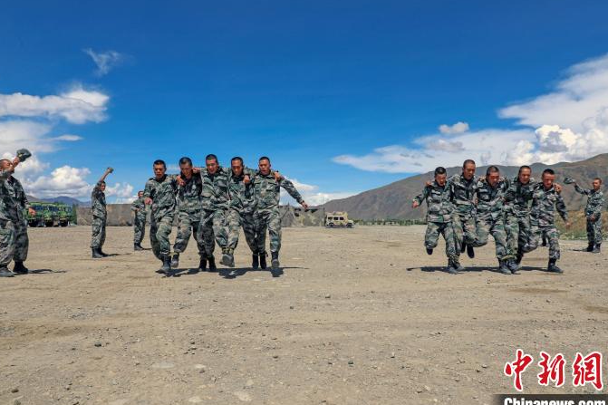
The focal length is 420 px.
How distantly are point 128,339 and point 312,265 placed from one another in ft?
21.3

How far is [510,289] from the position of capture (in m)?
6.95

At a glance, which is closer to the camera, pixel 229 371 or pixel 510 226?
pixel 229 371

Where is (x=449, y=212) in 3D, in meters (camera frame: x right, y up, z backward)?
(3.16, -0.22, -9.03)

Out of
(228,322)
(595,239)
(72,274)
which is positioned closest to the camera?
(228,322)

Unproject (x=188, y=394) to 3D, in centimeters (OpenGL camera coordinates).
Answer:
(-82, -137, -294)

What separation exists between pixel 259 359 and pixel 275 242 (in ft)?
15.9

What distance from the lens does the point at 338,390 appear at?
302 cm

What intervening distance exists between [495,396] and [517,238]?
272 inches

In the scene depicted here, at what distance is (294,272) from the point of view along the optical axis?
8959mm

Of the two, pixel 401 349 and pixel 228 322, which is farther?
pixel 228 322

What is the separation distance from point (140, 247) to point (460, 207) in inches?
431

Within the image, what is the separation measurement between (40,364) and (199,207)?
5237 mm

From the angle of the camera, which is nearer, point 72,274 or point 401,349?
point 401,349

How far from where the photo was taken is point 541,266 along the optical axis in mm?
9870

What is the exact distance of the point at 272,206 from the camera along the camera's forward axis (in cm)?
857

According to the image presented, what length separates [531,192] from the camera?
9144 millimetres

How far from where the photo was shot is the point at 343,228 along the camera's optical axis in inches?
1668

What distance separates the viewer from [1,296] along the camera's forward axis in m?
6.36

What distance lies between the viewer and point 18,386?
311 centimetres

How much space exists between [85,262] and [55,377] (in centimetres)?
847

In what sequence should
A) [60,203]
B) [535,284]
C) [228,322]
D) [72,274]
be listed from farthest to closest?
1. [60,203]
2. [72,274]
3. [535,284]
4. [228,322]

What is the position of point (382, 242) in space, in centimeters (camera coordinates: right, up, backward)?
(382, -194, -2013)
